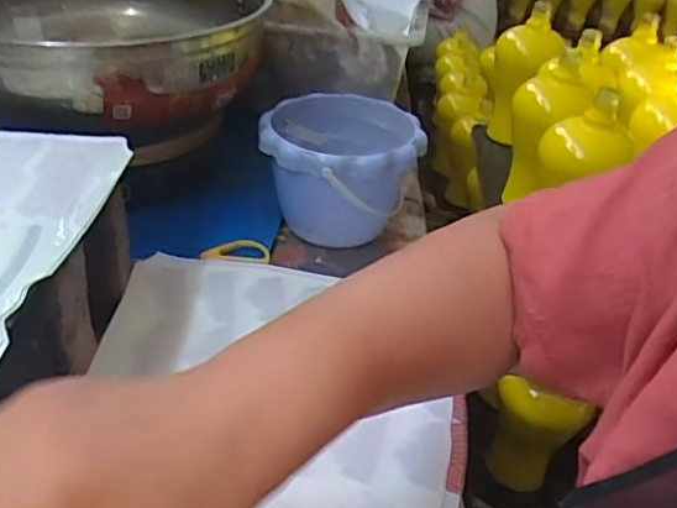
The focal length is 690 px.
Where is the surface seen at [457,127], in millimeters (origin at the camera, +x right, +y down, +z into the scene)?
(235, -249, 1368)

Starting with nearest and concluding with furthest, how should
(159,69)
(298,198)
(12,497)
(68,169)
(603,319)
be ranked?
(12,497), (603,319), (68,169), (159,69), (298,198)

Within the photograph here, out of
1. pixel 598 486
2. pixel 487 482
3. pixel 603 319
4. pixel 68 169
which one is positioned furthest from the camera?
pixel 487 482

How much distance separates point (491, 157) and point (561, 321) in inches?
31.71

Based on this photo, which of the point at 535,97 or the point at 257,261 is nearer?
the point at 257,261

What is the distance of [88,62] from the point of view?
1.819 feet

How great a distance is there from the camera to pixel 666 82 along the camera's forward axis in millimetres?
906

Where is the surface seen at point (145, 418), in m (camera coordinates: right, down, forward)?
(-0.063, 0.053, 0.222)

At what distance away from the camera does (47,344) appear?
1.534ft

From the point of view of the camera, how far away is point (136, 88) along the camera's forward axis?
58.2 cm

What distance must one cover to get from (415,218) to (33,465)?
0.592 metres

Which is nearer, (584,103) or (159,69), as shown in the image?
(159,69)

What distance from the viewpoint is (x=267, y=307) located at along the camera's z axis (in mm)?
608

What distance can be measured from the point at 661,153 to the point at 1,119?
0.536m

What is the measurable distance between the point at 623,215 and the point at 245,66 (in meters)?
0.447

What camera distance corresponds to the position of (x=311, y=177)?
24.35 inches

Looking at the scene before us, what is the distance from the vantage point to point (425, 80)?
7.695ft

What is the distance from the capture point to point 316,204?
2.126 ft

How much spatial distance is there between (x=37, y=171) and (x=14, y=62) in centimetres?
11.0

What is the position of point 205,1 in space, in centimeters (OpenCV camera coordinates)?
(-15.4, -29.3, 80.0)

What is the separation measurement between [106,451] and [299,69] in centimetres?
74.4

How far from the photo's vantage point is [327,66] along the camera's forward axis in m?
0.875

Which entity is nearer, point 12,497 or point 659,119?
point 12,497
